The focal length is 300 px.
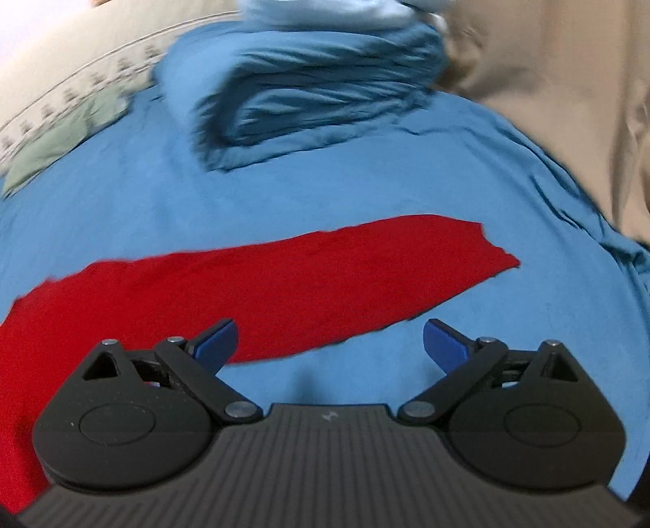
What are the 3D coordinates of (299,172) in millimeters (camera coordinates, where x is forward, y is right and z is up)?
(421, -42, 128)

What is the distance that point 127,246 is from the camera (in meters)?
0.36

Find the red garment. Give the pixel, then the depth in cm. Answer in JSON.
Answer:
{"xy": [284, 276], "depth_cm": 29.6}

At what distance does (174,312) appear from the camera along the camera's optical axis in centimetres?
27.7

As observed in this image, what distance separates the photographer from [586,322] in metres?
0.23

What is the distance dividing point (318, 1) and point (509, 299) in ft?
1.57

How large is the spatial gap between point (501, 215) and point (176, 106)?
538 millimetres

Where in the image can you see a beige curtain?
[569,101]

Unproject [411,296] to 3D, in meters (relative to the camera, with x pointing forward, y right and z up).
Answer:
(0.268, 0.075, -0.032)

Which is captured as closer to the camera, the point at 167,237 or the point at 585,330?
the point at 585,330

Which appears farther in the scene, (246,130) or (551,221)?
(246,130)

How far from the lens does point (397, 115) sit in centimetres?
50.5

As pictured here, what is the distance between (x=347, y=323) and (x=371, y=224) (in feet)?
0.41

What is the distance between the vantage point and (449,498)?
0.04 m

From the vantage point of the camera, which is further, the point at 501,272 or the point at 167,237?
the point at 167,237

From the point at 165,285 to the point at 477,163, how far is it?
465 millimetres

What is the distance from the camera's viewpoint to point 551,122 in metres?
0.37

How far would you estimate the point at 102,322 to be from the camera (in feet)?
0.90

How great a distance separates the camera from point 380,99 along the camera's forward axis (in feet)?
1.60
